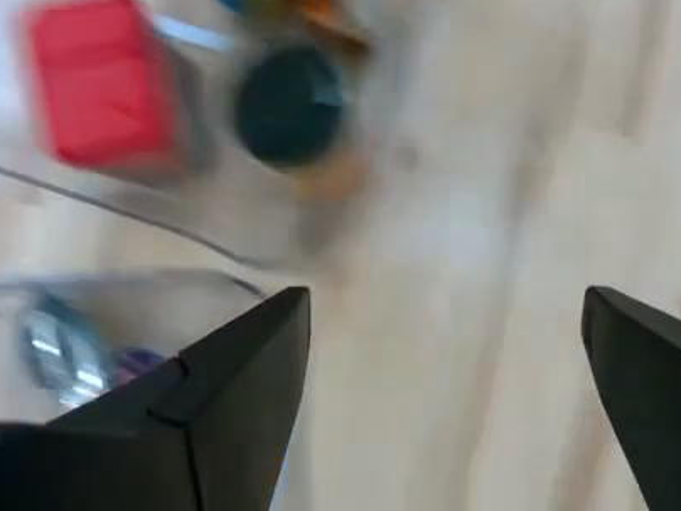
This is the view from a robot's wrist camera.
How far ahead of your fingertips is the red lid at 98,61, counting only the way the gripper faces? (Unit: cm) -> 12.0 cm
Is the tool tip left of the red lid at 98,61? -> no
